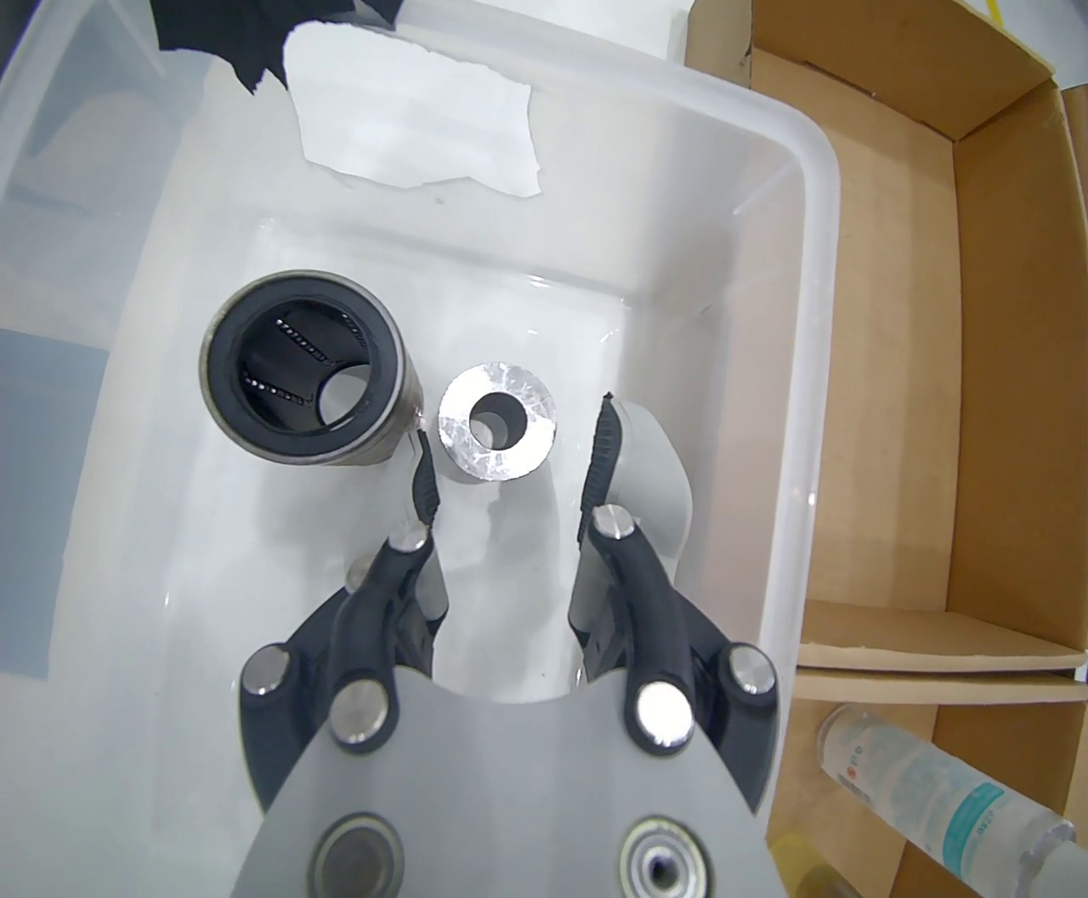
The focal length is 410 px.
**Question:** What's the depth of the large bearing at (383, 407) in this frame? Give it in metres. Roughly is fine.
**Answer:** 0.11

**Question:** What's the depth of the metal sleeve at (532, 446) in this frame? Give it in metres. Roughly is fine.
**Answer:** 0.13

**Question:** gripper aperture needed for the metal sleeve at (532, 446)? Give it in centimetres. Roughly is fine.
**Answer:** 4

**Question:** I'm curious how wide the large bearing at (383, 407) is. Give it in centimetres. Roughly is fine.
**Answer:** 5

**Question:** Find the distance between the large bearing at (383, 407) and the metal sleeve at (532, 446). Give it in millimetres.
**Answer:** 48

